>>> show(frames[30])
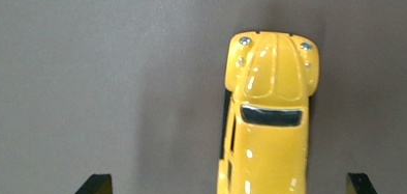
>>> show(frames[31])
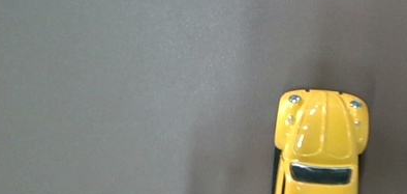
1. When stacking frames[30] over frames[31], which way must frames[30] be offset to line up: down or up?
down
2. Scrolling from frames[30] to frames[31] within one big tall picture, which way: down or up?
up
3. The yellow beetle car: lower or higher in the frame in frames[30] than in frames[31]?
higher
